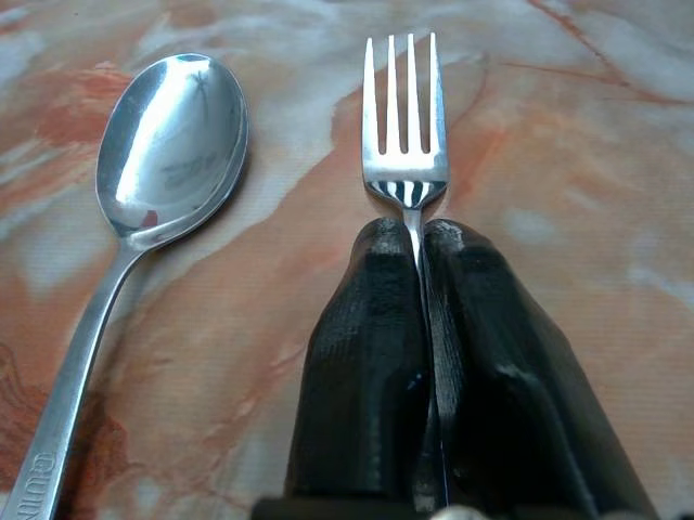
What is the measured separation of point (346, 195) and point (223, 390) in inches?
2.27

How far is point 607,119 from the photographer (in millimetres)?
133

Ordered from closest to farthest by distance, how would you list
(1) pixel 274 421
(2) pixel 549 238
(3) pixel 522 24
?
(1) pixel 274 421 → (2) pixel 549 238 → (3) pixel 522 24

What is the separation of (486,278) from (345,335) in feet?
0.090

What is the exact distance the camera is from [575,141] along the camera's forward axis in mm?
127

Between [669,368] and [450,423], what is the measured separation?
51 millimetres

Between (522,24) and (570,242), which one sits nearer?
(570,242)

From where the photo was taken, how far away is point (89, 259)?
0.109 meters

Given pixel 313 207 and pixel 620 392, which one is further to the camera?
pixel 313 207

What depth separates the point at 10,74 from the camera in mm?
167

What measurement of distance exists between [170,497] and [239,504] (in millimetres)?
13

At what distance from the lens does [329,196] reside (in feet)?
0.383

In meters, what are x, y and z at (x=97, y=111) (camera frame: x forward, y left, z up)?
(0.142, 0.084, 0.047)

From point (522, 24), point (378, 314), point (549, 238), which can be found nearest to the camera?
point (378, 314)

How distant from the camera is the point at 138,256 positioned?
4.39 inches

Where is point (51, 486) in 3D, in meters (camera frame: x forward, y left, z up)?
(0.076, 0.053, -0.041)

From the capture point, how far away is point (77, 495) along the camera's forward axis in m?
0.081

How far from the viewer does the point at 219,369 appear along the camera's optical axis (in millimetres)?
92

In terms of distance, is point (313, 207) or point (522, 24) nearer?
point (313, 207)

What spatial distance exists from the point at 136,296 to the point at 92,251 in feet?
0.064

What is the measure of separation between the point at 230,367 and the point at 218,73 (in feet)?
0.332

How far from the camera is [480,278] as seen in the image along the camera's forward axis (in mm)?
75

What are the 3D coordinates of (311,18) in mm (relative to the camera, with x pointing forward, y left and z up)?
(174, 15, 95)
